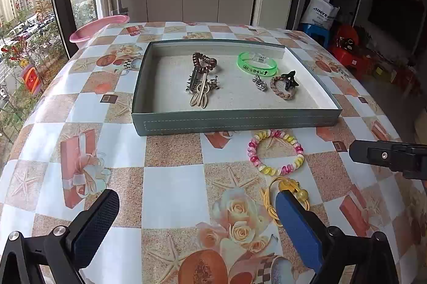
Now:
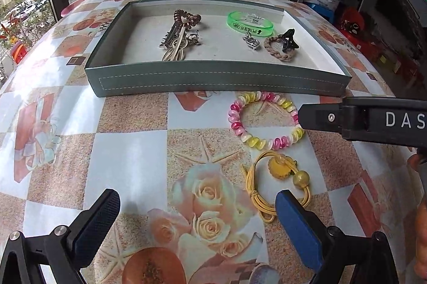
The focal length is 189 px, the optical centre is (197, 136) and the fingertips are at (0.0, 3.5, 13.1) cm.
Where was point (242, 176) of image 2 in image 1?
[260, 195]
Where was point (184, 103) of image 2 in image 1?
[213, 142]
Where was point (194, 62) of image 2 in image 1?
[220, 111]
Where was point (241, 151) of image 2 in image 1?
[258, 177]
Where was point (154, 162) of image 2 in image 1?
[196, 189]
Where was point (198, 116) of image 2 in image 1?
[225, 152]
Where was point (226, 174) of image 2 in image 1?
[249, 195]
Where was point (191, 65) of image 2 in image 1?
[217, 113]
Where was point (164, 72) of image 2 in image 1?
[197, 119]
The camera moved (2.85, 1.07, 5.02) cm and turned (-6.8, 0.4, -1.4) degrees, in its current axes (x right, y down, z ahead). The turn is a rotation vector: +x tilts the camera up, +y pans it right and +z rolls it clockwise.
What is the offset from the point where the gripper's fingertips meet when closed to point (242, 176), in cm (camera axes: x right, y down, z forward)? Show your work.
In image 1: (260, 195)
Lens distortion: too large to triangulate
Estimated depth ≈ 13.2 cm
Right of the camera = (x - centre x) * depth / focal length = (242 - 197) * 13.2 / 189 = 3.1 cm
Down from the camera = (y - centre y) * depth / focal length = (176 - 136) * 13.2 / 189 = 2.8 cm
From the fingertips = (right, down, depth) - fingertips = (3.1, 2.8, 13.2) - (0.0, 3.5, 13.1) = (3.1, -0.7, 0.1) cm
Between the fingers? maybe
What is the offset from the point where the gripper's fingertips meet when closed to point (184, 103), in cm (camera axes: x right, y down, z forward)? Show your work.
In image 1: (213, 142)
Lens distortion: small
Corrected for the turn = (213, 142) rotated by (6.8, -0.4, 1.4) degrees = (212, 120)
Disparity in x = 212 - 184 = 28 px
Pixels from centre = 212 - 197 = 15 px
Depth = (focal length * move right - pixels from centre * move ahead) / disparity = (189 * 2.85 - 15 * 5.02) / 28 = (538.65 - 75.3) / 28 = 463.35 / 28 = 16.5 cm
Right of the camera = (x - centre x) * depth / focal length = (184 - 197) * 16.5 / 189 = -1.1 cm
Down from the camera = (y - centre y) * depth / focal length = (103 - 136) * 16.5 / 189 = -2.9 cm
From the fingertips = (right, down, depth) - fingertips = (-1.1, -2.9, 16.5) - (0.0, 3.5, 13.1) = (-1.1, -6.4, 3.4) cm
Between the fingers? no
